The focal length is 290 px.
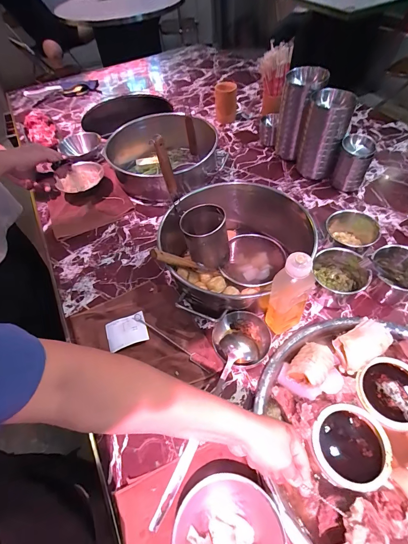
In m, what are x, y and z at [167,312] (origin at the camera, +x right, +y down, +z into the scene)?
(-0.083, 0.090, 0.658)

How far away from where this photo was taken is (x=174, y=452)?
0.505m

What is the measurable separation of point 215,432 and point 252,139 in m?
1.024

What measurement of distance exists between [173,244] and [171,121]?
1.597ft

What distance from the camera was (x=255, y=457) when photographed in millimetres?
375

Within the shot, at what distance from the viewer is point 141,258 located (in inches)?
30.43

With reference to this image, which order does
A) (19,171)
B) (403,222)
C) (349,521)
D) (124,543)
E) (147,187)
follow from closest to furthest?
(349,521), (124,543), (19,171), (403,222), (147,187)

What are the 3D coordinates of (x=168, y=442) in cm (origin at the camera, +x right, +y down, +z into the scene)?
(-6.3, 30.1, 51.7)

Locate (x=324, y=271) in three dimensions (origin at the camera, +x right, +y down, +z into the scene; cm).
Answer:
(28.2, -0.2, 68.3)

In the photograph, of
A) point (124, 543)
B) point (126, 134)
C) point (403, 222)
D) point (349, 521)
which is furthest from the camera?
point (126, 134)

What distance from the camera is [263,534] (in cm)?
43.1

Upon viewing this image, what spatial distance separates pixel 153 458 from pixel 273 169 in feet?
2.887

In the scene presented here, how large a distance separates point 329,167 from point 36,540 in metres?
0.982

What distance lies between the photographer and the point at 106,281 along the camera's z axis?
2.414 feet

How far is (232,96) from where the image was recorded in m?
1.104

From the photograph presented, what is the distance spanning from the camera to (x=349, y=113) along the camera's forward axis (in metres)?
0.754

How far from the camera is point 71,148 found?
109.3 cm

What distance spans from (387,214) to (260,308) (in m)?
0.483

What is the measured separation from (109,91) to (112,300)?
4.064ft

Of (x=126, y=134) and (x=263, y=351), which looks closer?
(x=263, y=351)

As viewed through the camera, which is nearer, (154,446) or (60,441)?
(154,446)

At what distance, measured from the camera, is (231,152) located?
40.77 inches

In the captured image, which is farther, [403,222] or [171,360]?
[403,222]
